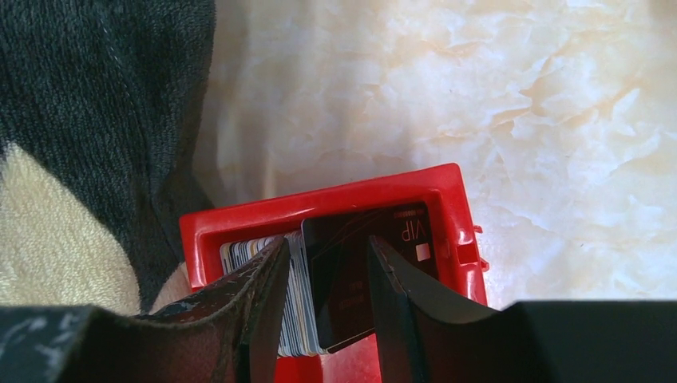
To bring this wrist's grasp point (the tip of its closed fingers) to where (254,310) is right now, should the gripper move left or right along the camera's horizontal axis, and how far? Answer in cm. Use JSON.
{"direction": "left", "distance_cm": 1.7}

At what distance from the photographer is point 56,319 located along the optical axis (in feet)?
0.11

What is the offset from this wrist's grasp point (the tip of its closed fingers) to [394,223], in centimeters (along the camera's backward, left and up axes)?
(-0.2, -2.8, 0.7)

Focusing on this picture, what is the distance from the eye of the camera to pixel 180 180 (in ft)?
0.54

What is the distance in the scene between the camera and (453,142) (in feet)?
0.68

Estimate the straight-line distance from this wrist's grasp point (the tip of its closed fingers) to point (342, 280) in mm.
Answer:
17

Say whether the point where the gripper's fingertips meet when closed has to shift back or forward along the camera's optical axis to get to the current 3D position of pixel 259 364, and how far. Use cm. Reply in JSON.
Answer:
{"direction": "back", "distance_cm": 6.1}

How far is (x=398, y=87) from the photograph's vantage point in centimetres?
21.2

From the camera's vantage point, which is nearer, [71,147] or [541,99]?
[71,147]

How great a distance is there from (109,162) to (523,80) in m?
0.21

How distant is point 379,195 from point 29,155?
11.9 centimetres

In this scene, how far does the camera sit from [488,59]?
0.20 m

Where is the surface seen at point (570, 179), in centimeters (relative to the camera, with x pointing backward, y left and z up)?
(-19.6, -13.3, 0.8)

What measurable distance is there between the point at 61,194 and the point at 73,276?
0.093ft

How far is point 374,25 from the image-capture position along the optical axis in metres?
0.21

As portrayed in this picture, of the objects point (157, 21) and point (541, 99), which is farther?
point (541, 99)

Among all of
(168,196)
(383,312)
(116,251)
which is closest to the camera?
(383,312)

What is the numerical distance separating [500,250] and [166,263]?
0.585 feet

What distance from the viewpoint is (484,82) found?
204mm

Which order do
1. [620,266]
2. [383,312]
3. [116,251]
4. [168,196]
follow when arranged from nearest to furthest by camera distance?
[383,312]
[116,251]
[168,196]
[620,266]

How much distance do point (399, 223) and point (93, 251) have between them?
11.8 centimetres

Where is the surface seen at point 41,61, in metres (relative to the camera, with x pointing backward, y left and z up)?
(-0.107, 0.093, 0.042)

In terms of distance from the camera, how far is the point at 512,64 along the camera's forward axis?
202 millimetres

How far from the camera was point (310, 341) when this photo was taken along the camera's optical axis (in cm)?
14.1

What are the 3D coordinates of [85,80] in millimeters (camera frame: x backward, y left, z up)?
(-114, 85, 38)

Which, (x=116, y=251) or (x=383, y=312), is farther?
(x=116, y=251)

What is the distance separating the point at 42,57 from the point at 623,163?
0.27 metres
